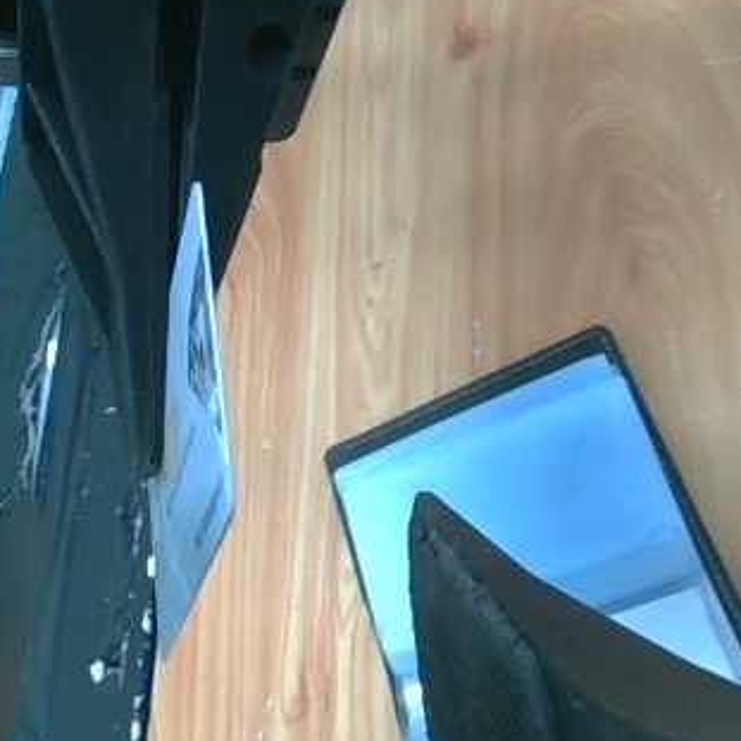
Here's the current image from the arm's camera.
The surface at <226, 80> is 201 millimetres above the table.
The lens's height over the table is 310 millimetres.
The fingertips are 187 millimetres off the table.
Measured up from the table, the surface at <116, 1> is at 221 millimetres.
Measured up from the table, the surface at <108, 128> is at 207 millimetres.
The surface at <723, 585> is 0 millimetres above the table.
